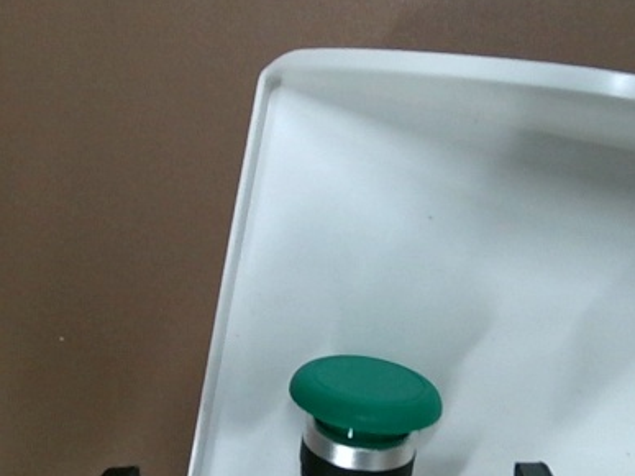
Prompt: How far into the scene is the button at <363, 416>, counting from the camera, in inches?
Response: about 5.7in

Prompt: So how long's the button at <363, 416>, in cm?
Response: about 3.7cm

